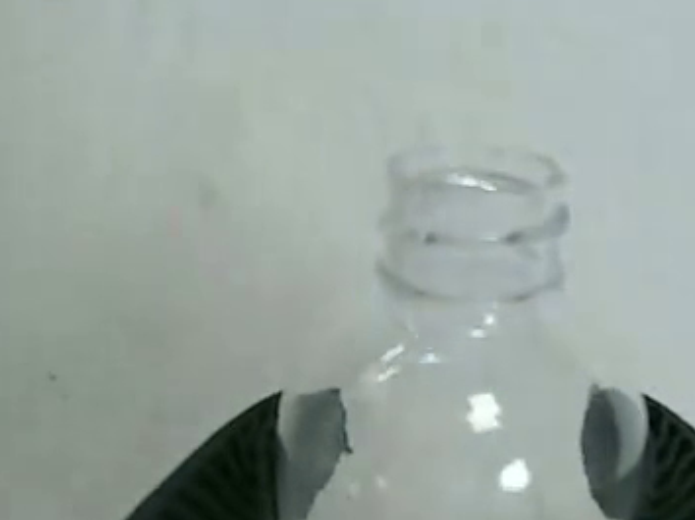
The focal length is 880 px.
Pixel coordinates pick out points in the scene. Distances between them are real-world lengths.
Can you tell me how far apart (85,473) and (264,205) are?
0.069 m

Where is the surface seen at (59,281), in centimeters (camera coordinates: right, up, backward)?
(-6.1, -0.5, -20.2)

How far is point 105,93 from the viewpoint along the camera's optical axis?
0.201 meters

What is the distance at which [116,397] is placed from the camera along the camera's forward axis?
0.199 metres

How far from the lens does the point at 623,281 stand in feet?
0.601

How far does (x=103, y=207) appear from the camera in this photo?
0.658 feet

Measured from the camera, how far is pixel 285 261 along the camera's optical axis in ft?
0.637

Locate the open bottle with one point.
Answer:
[470, 473]

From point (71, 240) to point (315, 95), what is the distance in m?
0.061

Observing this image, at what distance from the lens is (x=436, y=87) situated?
19.2 cm

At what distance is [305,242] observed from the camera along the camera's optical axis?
0.635 ft

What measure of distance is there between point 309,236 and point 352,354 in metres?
0.028

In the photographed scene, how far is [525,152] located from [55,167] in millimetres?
101

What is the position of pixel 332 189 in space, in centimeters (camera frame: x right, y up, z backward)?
(-0.3, 1.5, -19.4)

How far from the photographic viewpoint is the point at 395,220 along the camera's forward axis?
0.186 m
